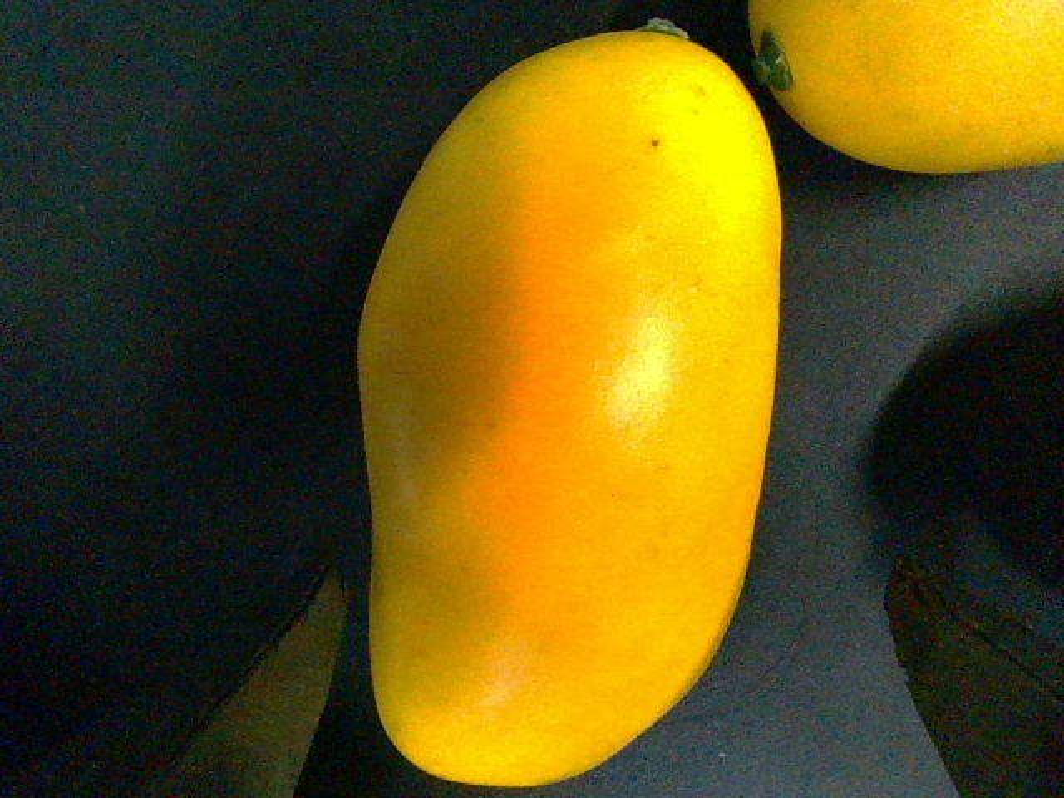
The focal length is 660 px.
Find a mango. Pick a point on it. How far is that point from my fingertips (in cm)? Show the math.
Where the fingertips would meet: pixel (584, 556), depth ~ 10.0 cm
Mango: pixel (574, 418), depth ~ 7.6 cm
Ahead = object depth - fingertip depth = 7.6 - 10.0 = -2.4 cm
Right of the fingertips ~ -0.3 cm
Down from the fingertips ~ -2.1 cm
Total distance = sqrt(ahead**2 + right**2 + down**2) = sqrt((-2.4)**2 + (-0.3)**2 + (-2.1)**2) = 3.2 cm
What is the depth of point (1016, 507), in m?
0.118
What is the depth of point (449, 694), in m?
0.086
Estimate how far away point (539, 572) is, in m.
0.080
